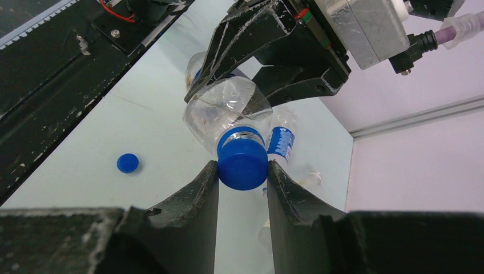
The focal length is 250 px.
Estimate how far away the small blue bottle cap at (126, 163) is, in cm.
36.9
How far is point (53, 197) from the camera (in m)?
0.321
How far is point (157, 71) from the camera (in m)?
0.463
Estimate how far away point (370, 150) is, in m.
0.863
